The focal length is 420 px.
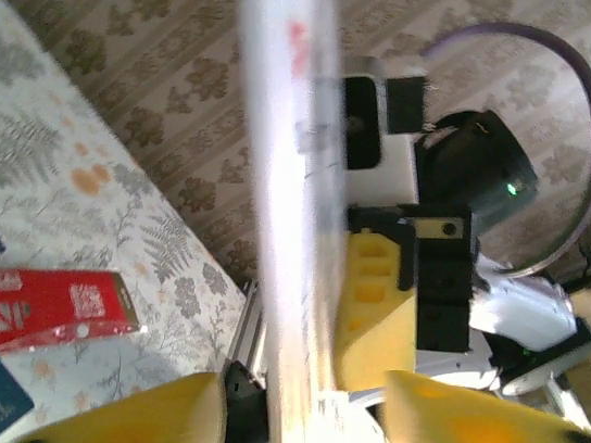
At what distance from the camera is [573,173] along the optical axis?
0.682m

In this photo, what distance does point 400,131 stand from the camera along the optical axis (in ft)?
0.576

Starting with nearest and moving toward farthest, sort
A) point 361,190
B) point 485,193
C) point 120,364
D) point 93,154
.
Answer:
point 361,190, point 485,193, point 120,364, point 93,154

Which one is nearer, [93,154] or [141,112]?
[93,154]

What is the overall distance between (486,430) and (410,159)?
13.0cm

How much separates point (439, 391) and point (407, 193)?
0.413 feet

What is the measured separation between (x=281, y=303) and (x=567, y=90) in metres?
0.724

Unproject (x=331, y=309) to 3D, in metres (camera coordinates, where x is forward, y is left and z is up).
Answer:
(0.125, -0.011, -0.026)

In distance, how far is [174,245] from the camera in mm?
637

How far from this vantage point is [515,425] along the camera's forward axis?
0.065 m

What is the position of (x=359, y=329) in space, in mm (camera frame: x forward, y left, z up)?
(129, -19, -33)

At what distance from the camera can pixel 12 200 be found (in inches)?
16.85

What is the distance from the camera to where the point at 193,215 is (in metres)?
0.759

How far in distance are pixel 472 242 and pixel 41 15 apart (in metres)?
0.735

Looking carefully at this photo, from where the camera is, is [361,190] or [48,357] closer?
[361,190]

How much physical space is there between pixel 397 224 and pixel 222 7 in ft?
1.896

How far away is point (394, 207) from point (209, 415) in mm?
132

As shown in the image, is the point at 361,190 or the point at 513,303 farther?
the point at 513,303

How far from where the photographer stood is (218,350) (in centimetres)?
59.9

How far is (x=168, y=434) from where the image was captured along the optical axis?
0.064 m

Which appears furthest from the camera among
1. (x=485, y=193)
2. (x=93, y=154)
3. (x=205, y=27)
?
(x=205, y=27)

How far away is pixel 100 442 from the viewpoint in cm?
6.7

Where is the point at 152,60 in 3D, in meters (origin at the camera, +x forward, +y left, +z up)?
(0.664, 0.223, 0.251)
